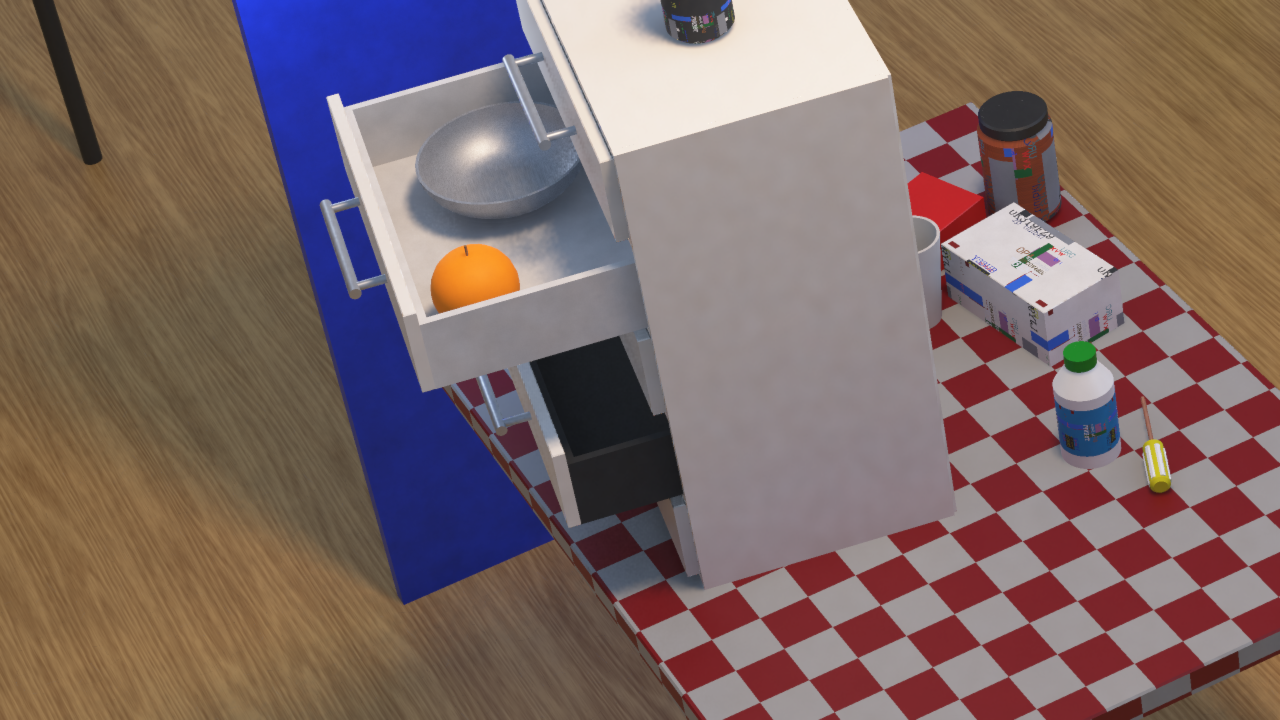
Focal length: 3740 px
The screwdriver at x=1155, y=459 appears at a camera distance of 343 centimetres.
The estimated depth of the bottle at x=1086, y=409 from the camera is 342 centimetres.
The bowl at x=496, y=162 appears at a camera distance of 347 centimetres.
